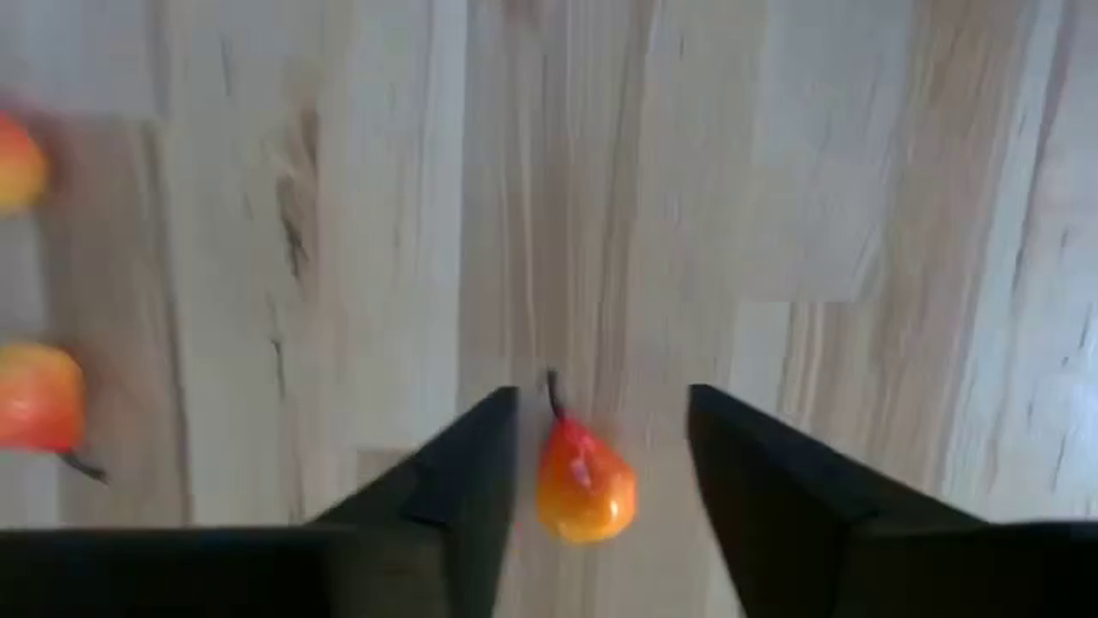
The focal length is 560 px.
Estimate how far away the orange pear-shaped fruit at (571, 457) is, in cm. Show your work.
True size ≈ 2.4 cm
Edge pixels: (541, 457), (620, 457)
Size in the image = 620 − 541 = 79 px
Distance from the camera = focal length × true size ÷ size in the image = 560 × 2.4 ÷ 79 = 17.0 cm
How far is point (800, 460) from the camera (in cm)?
7.2
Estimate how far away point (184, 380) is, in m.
0.177
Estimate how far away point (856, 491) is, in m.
0.063
